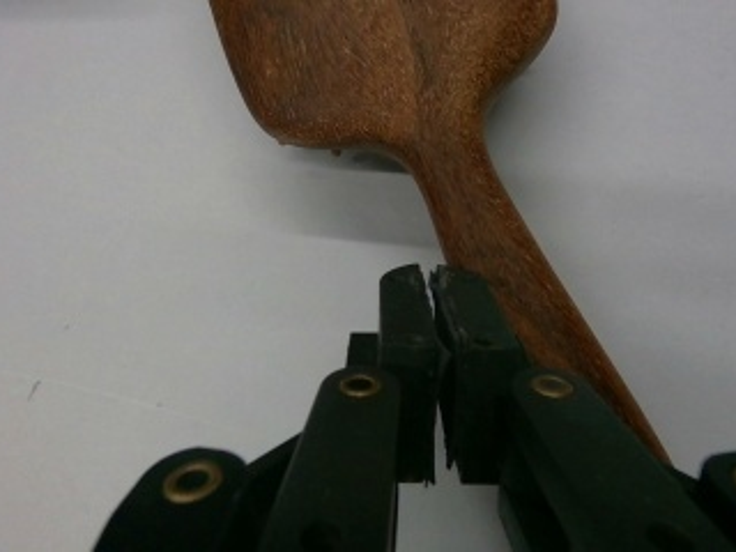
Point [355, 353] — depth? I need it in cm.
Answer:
Looks like 8.3 cm.
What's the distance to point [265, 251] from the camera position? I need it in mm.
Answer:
Approximately 144 mm.
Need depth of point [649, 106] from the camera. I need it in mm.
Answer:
132 mm.
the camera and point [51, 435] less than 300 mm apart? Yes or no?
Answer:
Yes
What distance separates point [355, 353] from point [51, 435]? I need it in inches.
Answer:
Looks like 4.2 in.
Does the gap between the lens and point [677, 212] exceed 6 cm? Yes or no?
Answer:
Yes
